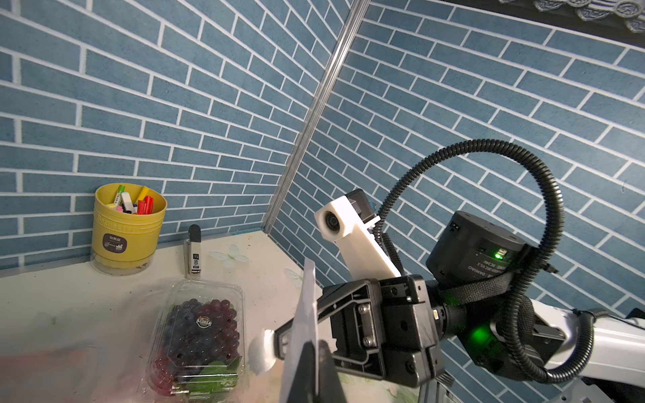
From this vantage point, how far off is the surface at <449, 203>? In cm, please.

62.3 cm.

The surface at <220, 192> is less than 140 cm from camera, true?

Yes.

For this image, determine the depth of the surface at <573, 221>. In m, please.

0.503 m.

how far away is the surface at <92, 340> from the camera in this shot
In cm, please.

37.4 cm.

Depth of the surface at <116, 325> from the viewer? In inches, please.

16.0 in.

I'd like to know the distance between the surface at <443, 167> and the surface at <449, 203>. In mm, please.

93 mm.

